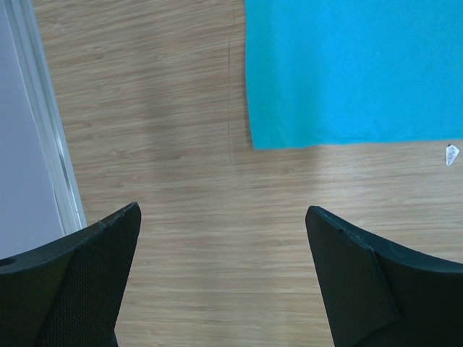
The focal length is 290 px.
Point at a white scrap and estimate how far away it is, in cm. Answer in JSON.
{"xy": [451, 153], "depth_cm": 21.8}
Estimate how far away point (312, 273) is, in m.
0.265
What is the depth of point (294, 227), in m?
0.258
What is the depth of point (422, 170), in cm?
22.5
